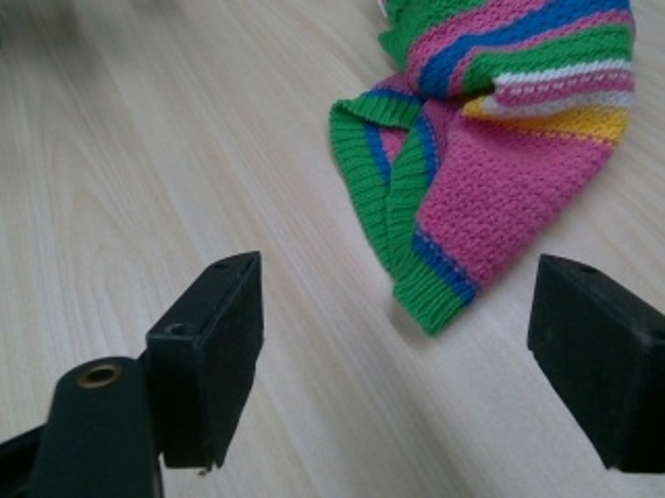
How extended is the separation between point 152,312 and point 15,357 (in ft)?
0.185

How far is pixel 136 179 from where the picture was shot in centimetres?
22.3

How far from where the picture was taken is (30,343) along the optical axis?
187mm

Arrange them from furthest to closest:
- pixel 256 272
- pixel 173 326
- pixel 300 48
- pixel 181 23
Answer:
pixel 181 23 > pixel 300 48 > pixel 256 272 > pixel 173 326

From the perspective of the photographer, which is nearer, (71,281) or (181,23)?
(71,281)

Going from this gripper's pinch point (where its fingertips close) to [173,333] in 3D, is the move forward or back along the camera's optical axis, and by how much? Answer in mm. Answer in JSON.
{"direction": "back", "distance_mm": 42}

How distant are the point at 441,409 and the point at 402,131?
126mm

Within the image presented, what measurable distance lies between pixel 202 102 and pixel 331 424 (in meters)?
0.178

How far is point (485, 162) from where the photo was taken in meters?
0.165

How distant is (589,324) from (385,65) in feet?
0.652

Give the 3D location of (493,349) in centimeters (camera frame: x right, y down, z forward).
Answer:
(5.8, 3.6, 16.0)

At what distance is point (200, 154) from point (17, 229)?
0.091 meters

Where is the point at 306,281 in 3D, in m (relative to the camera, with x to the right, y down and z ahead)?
(-0.010, 0.013, 0.184)

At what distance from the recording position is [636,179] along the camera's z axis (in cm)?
18.8

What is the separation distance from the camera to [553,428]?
145 mm

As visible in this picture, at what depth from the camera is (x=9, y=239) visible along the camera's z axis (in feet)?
0.703

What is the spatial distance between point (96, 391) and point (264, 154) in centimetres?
17.0

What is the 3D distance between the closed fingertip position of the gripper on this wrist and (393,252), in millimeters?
70

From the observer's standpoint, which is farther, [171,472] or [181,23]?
[181,23]

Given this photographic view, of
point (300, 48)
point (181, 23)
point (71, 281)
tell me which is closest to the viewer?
point (71, 281)

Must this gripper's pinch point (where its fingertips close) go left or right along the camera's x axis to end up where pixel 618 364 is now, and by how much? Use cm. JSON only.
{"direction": "right", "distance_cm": 3.1}

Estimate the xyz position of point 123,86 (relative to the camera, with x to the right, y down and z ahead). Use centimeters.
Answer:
(-11.8, -9.2, 25.9)

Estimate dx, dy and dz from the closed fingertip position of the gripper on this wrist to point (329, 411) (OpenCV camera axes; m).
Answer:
(-0.015, 0.051, 0.046)

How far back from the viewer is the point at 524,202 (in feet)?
0.535

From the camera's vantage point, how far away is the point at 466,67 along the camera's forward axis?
0.168m

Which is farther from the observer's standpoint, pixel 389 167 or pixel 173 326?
pixel 389 167

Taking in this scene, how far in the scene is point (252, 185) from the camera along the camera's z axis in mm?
212
